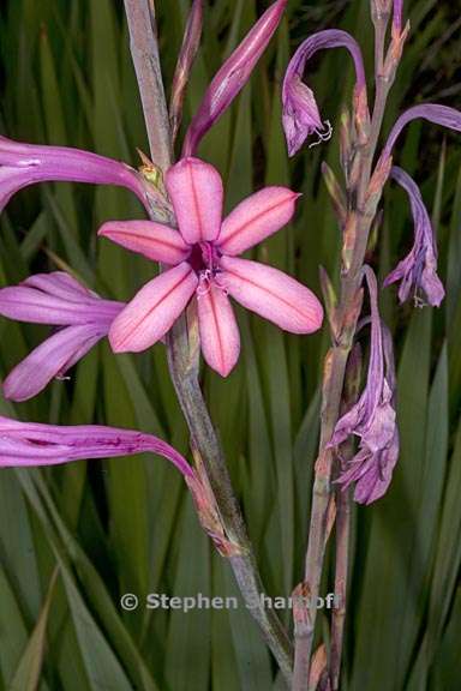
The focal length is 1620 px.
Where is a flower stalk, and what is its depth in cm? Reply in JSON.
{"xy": [341, 348], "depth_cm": 42.9}
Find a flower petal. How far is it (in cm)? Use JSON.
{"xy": [271, 294], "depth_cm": 38.8}
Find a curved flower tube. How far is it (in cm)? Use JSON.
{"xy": [372, 415], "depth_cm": 43.2}
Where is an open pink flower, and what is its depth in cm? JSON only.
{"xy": [209, 268], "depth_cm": 40.5}
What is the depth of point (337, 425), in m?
0.435
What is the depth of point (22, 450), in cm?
44.0
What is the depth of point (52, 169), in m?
0.422
